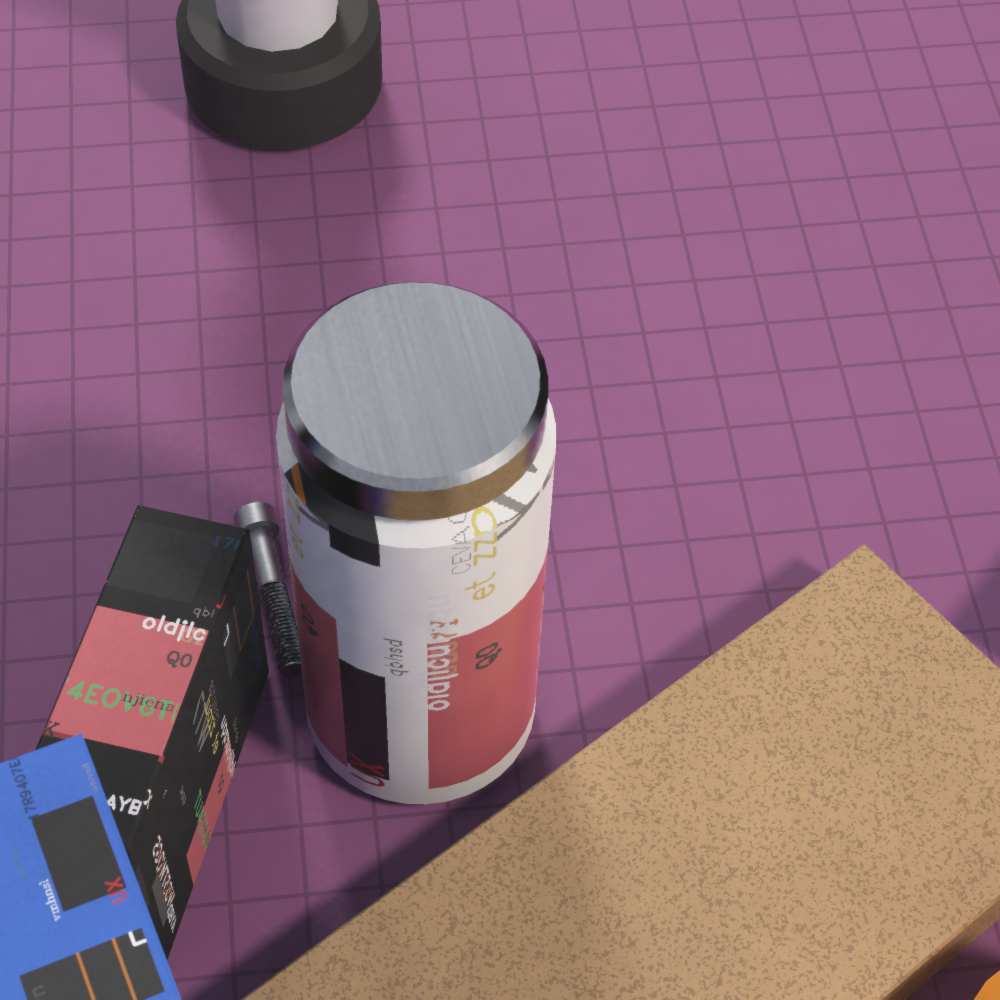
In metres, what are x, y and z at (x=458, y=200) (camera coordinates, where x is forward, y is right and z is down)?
(0.684, -0.014, -0.100)

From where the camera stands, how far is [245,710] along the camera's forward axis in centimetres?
55.8

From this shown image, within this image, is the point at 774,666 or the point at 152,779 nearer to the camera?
the point at 152,779

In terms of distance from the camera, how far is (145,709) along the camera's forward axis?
487 millimetres

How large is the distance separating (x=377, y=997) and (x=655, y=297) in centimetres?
26.1

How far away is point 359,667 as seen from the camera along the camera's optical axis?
496 mm

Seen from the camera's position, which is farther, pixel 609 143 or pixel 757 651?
pixel 609 143

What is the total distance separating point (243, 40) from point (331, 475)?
0.279 meters

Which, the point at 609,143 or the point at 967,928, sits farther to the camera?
the point at 609,143

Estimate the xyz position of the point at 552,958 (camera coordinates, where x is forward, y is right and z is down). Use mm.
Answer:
(506, 13, 113)

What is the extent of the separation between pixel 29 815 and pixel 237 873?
19.2cm

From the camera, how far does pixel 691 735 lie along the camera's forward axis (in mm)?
542

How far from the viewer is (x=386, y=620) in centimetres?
47.4

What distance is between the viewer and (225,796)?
55.7 centimetres

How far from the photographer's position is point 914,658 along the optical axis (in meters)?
0.558

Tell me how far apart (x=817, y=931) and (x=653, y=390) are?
0.637 feet

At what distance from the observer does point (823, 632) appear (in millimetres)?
562
